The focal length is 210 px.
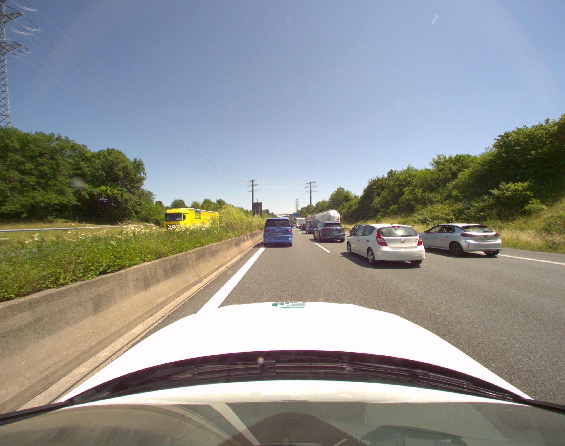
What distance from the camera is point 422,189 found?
3367 centimetres

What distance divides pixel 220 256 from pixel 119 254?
15.4 feet

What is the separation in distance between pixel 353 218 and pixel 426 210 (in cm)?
3170

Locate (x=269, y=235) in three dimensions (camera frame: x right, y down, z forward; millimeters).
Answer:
(-1027, 821, 13198)

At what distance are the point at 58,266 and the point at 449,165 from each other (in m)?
41.9

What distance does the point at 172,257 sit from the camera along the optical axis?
4.74 m

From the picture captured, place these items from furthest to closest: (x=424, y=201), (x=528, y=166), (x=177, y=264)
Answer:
(x=424, y=201)
(x=528, y=166)
(x=177, y=264)

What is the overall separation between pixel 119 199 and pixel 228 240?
53.9 m

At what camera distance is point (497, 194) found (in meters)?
18.9

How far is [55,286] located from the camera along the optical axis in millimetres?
2500

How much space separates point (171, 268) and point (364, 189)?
54.5 metres

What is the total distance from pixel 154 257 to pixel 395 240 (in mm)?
6805

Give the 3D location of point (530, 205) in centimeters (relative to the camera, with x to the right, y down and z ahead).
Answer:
(1892, -127, 1638)

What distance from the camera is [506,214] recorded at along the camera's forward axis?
60.4 ft

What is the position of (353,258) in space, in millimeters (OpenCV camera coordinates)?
(2805, 1524, 8917)

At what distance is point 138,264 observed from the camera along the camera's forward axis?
12.4ft

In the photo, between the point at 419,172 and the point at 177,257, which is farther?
the point at 419,172

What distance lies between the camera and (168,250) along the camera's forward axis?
4.70m

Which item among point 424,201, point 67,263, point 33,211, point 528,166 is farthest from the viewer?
point 33,211

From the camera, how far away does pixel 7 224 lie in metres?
36.2

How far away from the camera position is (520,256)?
8.78m

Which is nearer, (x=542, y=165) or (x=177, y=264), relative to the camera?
(x=177, y=264)

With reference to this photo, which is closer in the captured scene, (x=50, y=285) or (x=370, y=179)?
(x=50, y=285)
